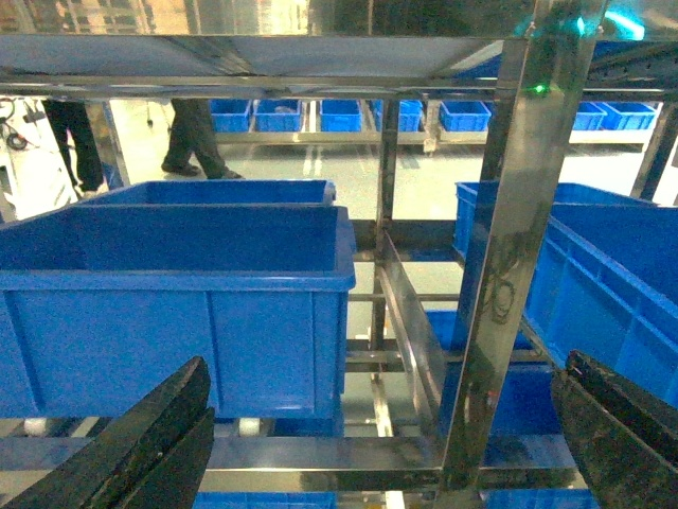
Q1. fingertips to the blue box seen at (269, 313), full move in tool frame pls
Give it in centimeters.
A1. The gripper should go 8.4 centimeters left, 17.9 centimeters down and 25.7 centimeters forward.

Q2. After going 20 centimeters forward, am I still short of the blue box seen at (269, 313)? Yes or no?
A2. Yes.

